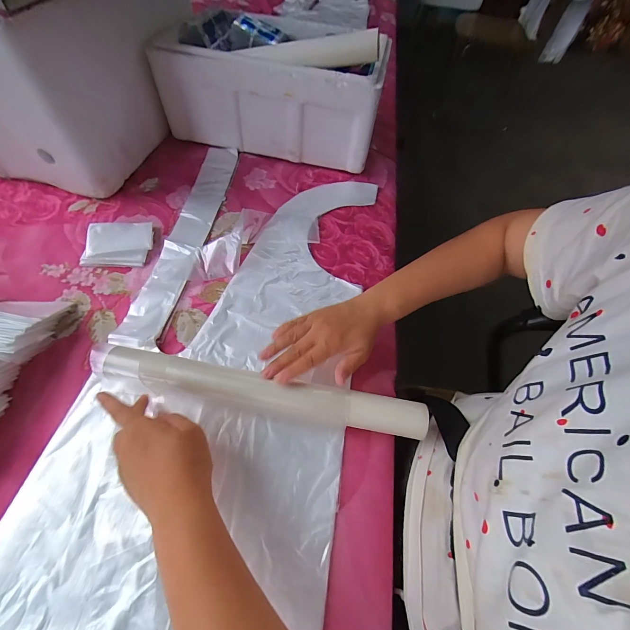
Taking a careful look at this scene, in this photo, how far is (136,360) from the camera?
0.343 metres

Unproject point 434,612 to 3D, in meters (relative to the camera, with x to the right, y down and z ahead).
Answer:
(0.104, 0.259, 0.265)

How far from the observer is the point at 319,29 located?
1.927 ft

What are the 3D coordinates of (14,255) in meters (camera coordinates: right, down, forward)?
(-0.435, -0.087, 0.439)

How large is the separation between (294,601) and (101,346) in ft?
1.069

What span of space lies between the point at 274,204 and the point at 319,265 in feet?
0.520

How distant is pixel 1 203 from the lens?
1.600 feet

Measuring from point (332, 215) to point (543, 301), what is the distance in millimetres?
345

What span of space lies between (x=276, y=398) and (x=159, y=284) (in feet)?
0.780

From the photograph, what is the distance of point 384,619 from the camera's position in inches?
10.58

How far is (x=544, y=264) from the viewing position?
293 millimetres

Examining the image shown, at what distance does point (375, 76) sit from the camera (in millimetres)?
475

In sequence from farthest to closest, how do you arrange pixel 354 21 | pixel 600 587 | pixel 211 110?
pixel 354 21 > pixel 211 110 > pixel 600 587

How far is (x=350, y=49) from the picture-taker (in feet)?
1.572

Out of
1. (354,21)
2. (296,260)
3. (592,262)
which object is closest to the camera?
(592,262)

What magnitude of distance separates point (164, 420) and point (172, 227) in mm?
334

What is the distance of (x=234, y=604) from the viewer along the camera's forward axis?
19.1 centimetres

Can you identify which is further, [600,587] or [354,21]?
[354,21]

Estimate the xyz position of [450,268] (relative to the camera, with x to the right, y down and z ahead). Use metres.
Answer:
(0.162, -0.055, 0.363)

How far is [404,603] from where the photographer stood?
29.2cm

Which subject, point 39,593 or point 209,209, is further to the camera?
point 209,209

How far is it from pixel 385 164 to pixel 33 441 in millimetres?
704
